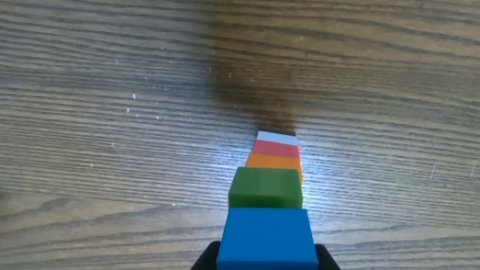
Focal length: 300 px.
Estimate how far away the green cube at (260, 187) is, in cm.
11.3
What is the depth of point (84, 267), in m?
0.248
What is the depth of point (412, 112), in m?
0.193
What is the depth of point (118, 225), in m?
0.232
